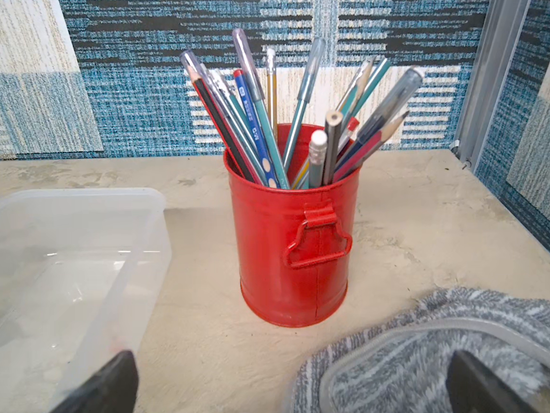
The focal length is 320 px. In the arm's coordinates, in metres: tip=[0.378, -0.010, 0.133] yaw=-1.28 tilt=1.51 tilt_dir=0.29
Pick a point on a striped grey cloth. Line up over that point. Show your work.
Striped grey cloth: pixel (405, 386)
Where the gripper would land: below the picture
Offset right in the picture ≈ 0.060 m
Offset up in the picture ≈ 0.049 m
Picture right, in the arm's axes = (cos(yaw), sin(yaw)) = (cos(-1.28), sin(-1.28)) = (0.287, -0.958)
Picture up, in the arm's axes = (-sin(yaw), cos(yaw)) = (0.958, 0.287)
Move = offset right × picture right + offset up × picture up = 0.060 × (0.287, -0.958) + 0.049 × (0.958, 0.287) = (0.064, -0.043) m
Goal = tip + move = (0.378, -0.010) + (0.064, -0.043) = (0.442, -0.053) m
Distance to move = √(0.064² + (-0.043)²) = 0.077 m
Lined up before the move (within 0.02 m)? 0.077 ≥ 0.02, so no
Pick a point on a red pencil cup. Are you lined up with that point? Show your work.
Red pencil cup: pixel (292, 245)
Where the gripper would land: below the picture
Offset right in the picture ≈ -0.004 m
Offset up in the picture ≈ 0.098 m
Picture right, in the arm's axes = (cos(yaw), sin(yaw)) = (cos(-1.28), sin(-1.28)) = (0.287, -0.958)
Picture up, in the arm's axes = (-sin(yaw), cos(yaw)) = (0.958, 0.287)
Move = offset right × picture right + offset up × picture up = -0.004 × (0.287, -0.958) + 0.098 × (0.958, 0.287) = (0.093, 0.032) m
Goal = tip + move = (0.378, -0.010) + (0.093, 0.032) = (0.471, 0.022) m
Distance to move = √(0.093² + 0.032²) = 0.098 m
Lined up (within 0.02 m)? 0.098 ≥ 0.02, so no
